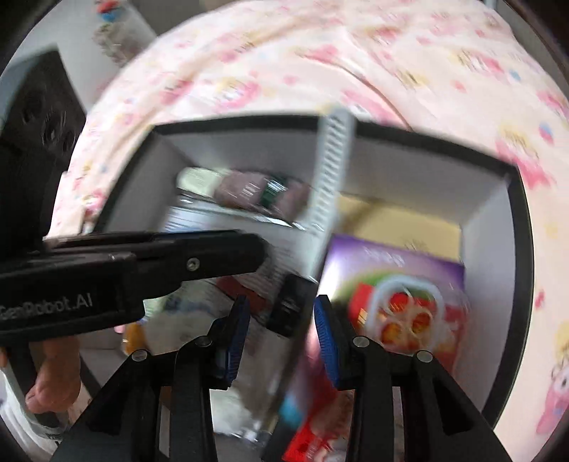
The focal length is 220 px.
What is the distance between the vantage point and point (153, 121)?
0.365 m

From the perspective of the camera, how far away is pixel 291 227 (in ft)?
0.590

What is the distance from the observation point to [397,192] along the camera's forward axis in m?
0.157

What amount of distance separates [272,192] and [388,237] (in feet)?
0.361

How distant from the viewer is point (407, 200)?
0.162 m

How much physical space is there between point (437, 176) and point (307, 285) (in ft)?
0.411

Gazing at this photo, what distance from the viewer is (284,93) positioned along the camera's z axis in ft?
0.877

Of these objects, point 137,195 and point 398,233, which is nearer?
point 398,233

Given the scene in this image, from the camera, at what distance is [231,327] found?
0.087 metres

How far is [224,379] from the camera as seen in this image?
0.063m

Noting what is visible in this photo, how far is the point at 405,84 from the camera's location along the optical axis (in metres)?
0.212

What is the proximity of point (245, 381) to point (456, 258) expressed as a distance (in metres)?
0.205

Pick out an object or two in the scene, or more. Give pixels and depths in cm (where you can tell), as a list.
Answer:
- box (512,199)
- watch (290,306): 15.9 cm
- pink patterned bedsheet (285,71): 28.9 cm
- purple carton (398,263)

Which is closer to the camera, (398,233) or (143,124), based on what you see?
(398,233)

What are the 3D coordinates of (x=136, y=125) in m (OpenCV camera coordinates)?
(-0.331, -0.267, 0.364)

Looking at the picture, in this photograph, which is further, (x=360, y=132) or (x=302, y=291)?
(x=302, y=291)

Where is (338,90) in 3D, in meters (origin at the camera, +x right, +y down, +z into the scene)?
(0.079, -0.211, 0.243)

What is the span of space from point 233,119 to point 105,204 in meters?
0.149
